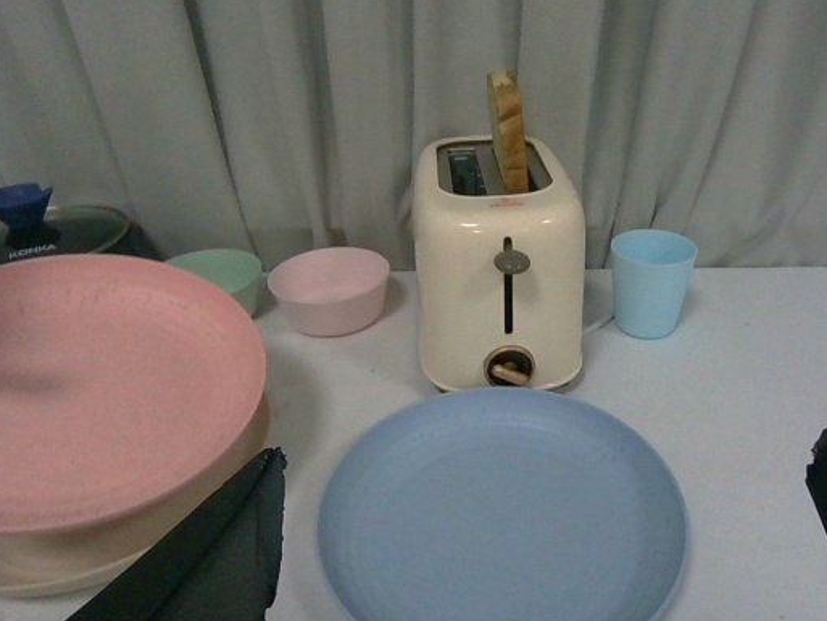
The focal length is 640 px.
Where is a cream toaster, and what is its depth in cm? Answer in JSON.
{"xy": [497, 255], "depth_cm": 44.7}
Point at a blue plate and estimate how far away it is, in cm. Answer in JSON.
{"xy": [502, 526], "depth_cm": 41.0}
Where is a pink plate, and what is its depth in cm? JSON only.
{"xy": [110, 371], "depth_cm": 45.1}
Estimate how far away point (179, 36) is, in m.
0.579
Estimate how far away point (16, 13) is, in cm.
57.2
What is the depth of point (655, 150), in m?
0.627
